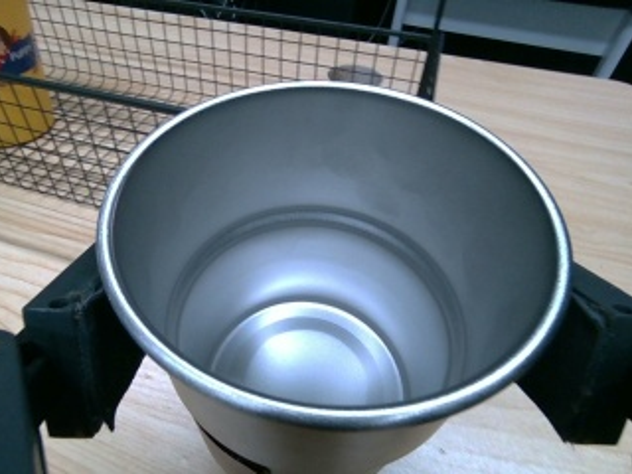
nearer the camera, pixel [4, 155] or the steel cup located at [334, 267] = the steel cup located at [334, 267]
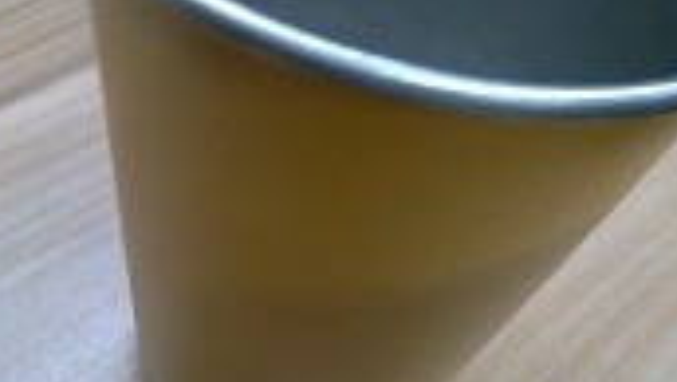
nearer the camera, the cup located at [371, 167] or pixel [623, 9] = the cup located at [371, 167]
